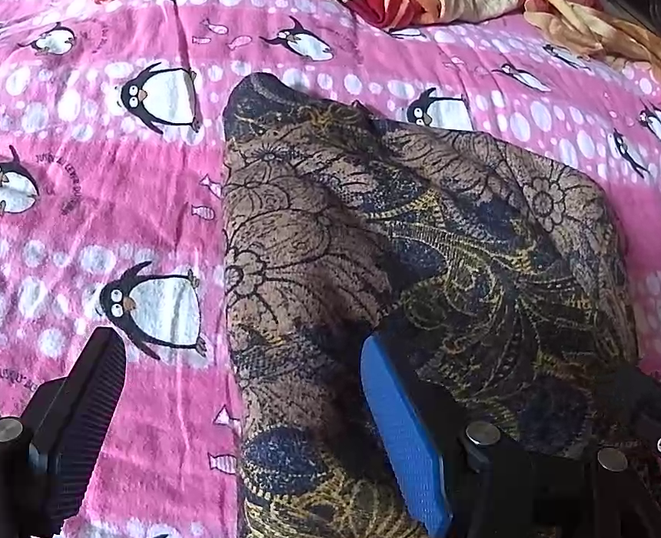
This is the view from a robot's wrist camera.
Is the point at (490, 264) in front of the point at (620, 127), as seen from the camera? Yes
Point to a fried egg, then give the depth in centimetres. I can't spot any fried egg.
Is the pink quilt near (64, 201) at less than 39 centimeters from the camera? Yes
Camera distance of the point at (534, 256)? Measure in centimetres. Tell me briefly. The z-distance from the camera to the point at (534, 256) is 22.5 centimeters.
